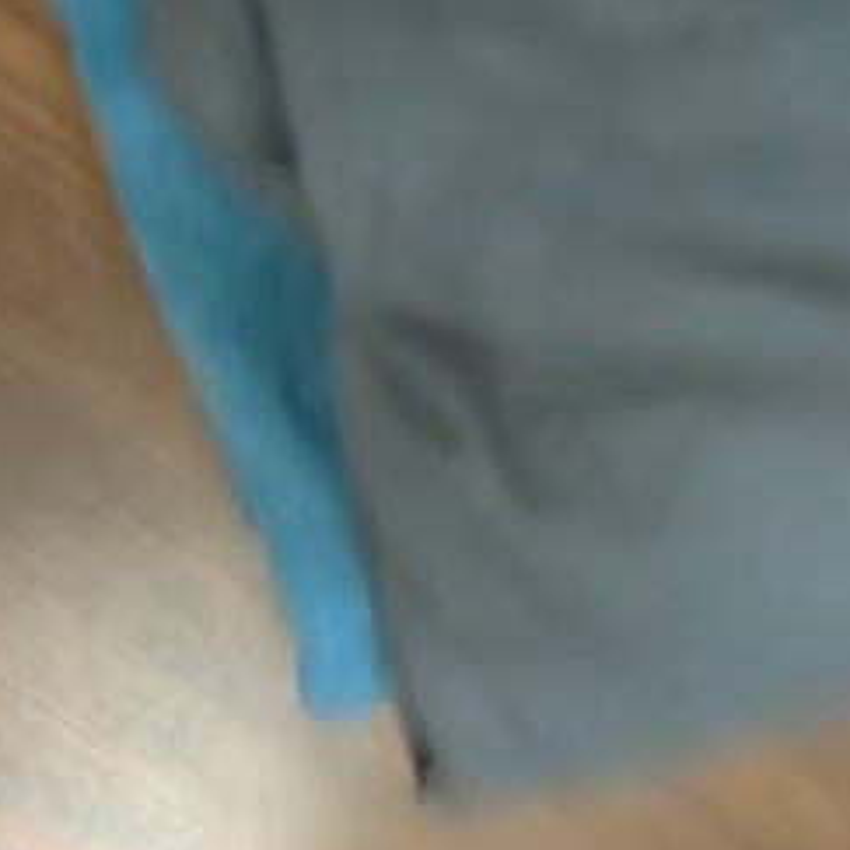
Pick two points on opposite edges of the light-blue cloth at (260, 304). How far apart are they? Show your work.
Physical span ≈ 3.0 cm
Edges: (177, 335), (322, 282)
Span in the image = √((322 - 177)² + (335 - 282)²) = 154 px
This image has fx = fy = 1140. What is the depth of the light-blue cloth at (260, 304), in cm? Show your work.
Depth = focal length · physical span / span in the image = 1140 · 3.0 / 154 = 22.2 cm
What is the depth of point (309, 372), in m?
0.22
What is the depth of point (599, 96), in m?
0.20
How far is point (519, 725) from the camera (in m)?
0.26
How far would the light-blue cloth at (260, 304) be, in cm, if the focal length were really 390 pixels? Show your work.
Depth = focal length · physical span / span in the image = 390 · 3.0 / 154 = 7.6 cm
